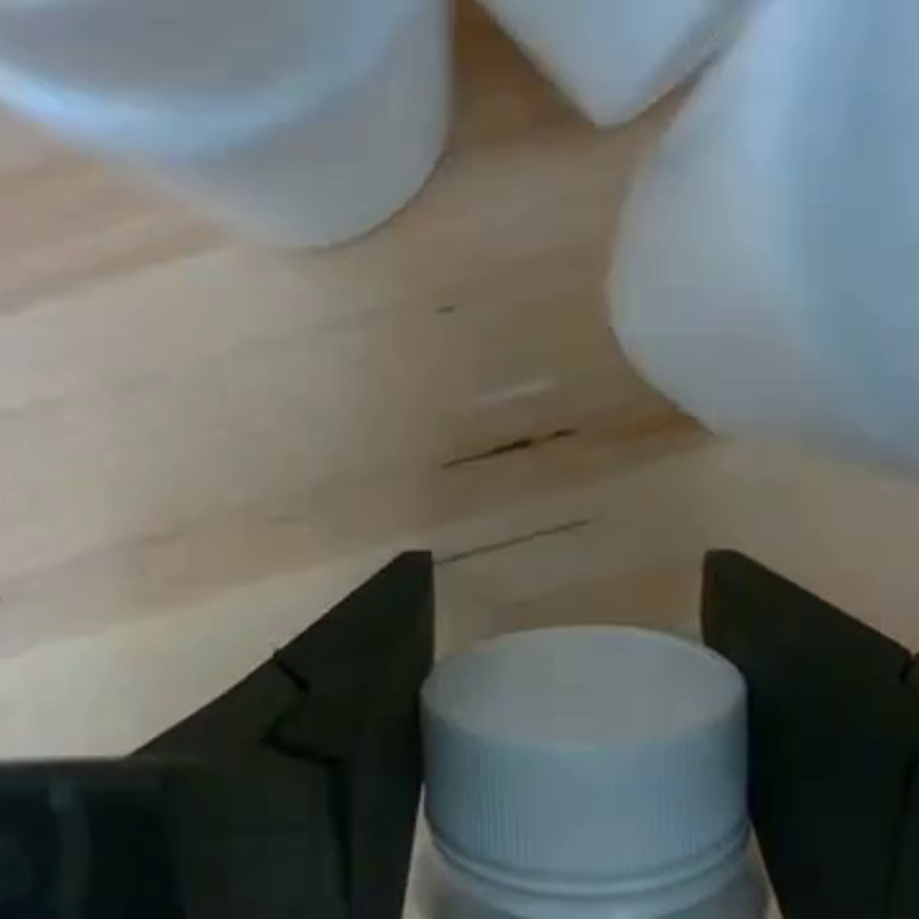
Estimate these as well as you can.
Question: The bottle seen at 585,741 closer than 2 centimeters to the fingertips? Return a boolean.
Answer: False

